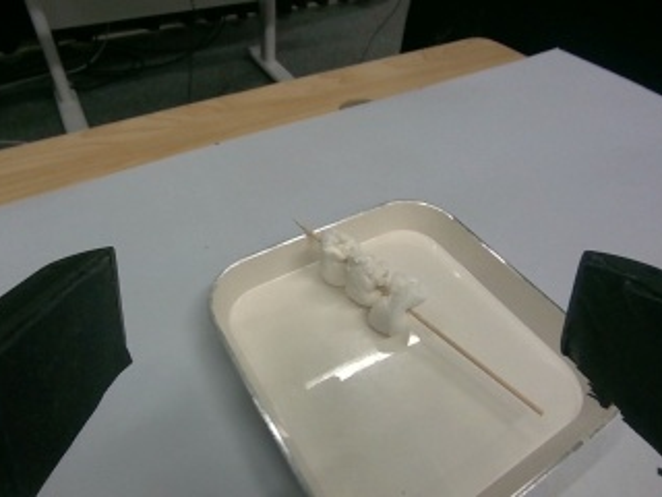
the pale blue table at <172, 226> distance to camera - 26.7 cm
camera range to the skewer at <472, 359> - 21.3 cm
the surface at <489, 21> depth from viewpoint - 105.0 cm
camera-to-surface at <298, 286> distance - 24.2 cm
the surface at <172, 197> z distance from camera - 28.4 cm
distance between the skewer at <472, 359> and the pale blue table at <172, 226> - 18.2 cm
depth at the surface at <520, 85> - 43.0 cm
